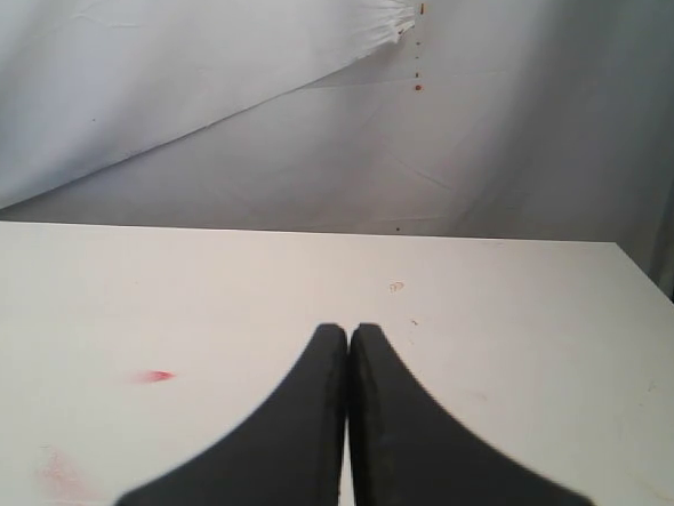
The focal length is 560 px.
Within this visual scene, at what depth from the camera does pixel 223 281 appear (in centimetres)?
60.1

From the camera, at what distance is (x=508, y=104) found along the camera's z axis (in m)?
0.93

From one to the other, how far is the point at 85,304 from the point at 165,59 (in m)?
0.51

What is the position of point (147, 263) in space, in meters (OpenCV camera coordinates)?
(-0.212, 0.011, 0.636)

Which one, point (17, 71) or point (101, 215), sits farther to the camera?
point (101, 215)

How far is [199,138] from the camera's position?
0.97 m

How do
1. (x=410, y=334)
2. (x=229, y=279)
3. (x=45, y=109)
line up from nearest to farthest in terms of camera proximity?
(x=410, y=334) < (x=229, y=279) < (x=45, y=109)

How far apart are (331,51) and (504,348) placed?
1.949 ft

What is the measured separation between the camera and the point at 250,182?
3.267 feet

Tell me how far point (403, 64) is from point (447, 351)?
0.57 meters

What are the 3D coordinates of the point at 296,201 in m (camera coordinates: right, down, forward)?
(-0.073, -0.093, 1.009)

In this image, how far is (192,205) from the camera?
1.02 m

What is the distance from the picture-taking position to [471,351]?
19.41 inches

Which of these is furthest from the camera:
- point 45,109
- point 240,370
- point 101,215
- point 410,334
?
point 101,215

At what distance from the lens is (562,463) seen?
0.38m

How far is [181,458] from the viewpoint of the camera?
0.38 m

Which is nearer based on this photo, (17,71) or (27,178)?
(17,71)

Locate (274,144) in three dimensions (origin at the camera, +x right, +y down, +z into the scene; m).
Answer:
(-0.107, -0.187, 0.967)

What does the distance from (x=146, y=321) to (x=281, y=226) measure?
1.703ft

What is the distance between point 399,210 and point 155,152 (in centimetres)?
43.9

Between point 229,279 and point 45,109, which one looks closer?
point 229,279

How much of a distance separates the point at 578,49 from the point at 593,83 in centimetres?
6.2

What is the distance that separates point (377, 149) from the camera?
967 millimetres
